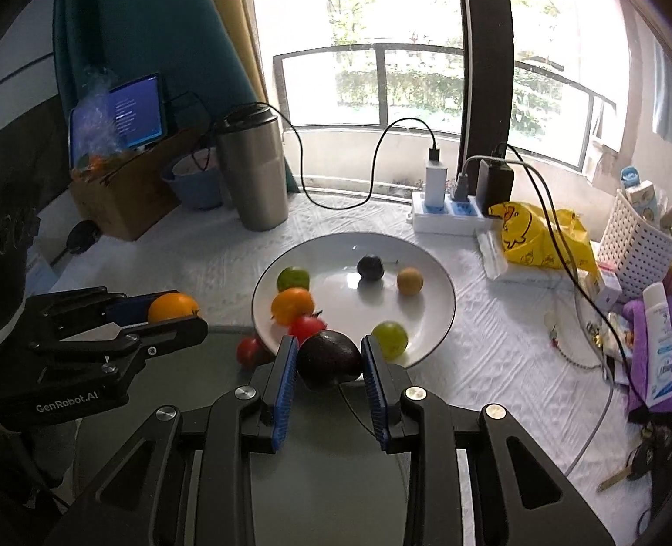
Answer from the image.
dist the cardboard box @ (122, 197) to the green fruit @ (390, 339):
0.454 m
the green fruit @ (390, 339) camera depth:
0.188 m
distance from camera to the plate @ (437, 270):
0.242 m
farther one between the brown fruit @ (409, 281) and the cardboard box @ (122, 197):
the cardboard box
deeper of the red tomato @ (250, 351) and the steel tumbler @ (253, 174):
the steel tumbler
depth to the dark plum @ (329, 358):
0.108 m
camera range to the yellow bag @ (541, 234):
0.212 m
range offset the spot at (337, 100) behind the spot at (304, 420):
1.426 m
